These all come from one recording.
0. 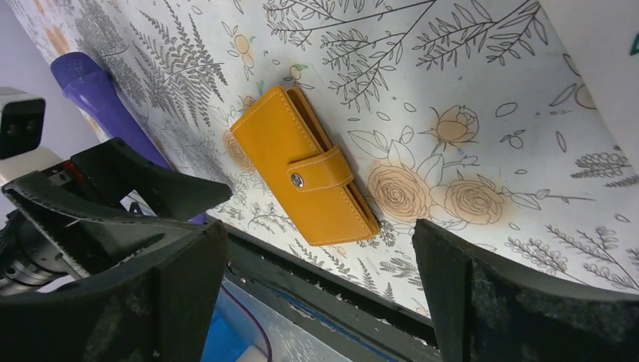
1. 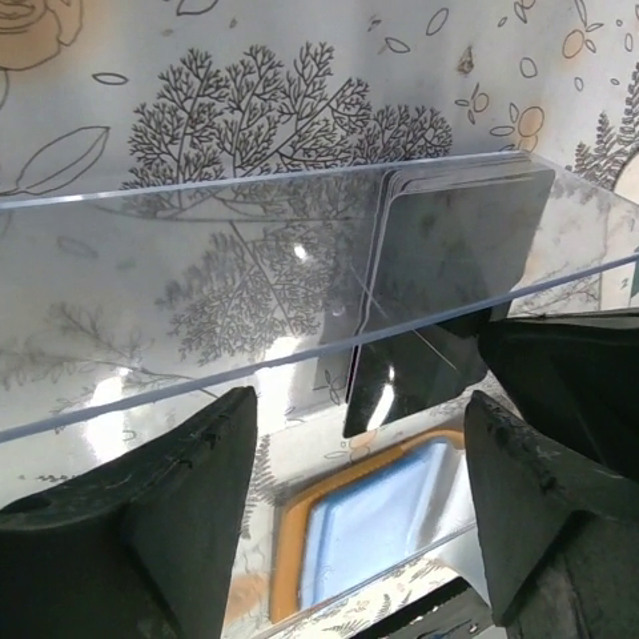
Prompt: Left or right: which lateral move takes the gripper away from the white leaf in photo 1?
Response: right

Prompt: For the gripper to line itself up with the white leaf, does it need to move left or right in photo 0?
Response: right

